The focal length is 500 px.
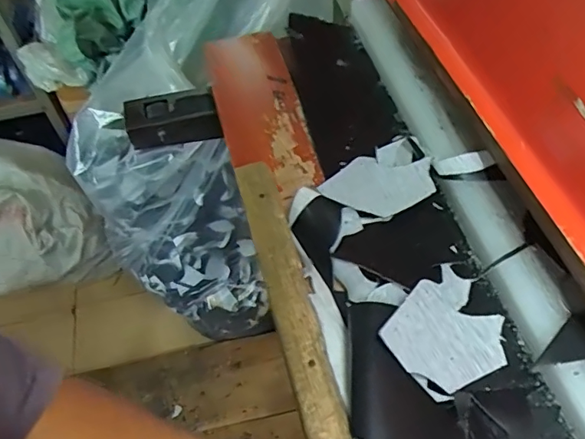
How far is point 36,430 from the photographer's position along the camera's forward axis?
0.32 meters

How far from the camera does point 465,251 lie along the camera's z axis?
21.81 inches

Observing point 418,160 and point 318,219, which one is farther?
point 418,160

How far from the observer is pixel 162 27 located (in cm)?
92.3

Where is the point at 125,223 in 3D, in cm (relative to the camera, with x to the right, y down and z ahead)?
(-33.8, 0.9, 102.9)

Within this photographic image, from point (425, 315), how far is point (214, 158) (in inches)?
25.92

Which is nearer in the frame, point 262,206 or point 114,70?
point 262,206

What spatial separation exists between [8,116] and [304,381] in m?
1.37

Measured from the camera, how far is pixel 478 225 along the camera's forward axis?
55.0 centimetres

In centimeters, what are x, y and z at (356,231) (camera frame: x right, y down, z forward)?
(7.2, 1.3, 55.3)

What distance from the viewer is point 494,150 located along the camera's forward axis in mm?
561

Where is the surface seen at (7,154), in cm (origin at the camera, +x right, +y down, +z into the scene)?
(-81.0, -18.5, 146.1)

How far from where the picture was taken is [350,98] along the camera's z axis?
745mm

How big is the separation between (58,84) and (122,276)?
2.066 feet

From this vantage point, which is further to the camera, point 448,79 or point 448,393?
point 448,79

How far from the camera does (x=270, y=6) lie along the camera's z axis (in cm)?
78.4

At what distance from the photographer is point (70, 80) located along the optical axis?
3.867 feet

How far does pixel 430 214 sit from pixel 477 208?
5.4 cm

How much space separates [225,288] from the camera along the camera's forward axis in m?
1.24

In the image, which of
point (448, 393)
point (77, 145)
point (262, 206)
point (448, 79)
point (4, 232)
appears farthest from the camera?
point (4, 232)

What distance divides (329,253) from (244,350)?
3.168ft

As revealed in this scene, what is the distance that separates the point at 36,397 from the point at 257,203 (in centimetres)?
27.8

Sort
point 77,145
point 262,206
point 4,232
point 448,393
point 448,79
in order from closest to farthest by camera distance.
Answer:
point 448,393, point 262,206, point 448,79, point 77,145, point 4,232
